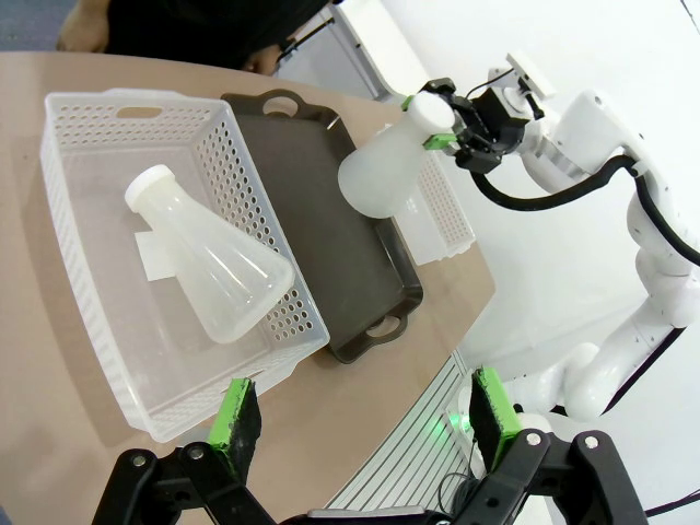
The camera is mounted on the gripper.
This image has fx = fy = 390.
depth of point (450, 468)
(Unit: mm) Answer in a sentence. From the look of it, point (450, 468) is 883 mm from the camera.
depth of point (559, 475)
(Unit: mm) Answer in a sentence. From the look of it, point (559, 475) is 91 mm from the camera.
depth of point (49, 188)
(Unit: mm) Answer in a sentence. From the look of it, point (49, 188) is 263 mm from the camera.
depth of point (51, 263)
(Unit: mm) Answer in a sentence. From the look of it, point (51, 263) is 266 mm from the camera.
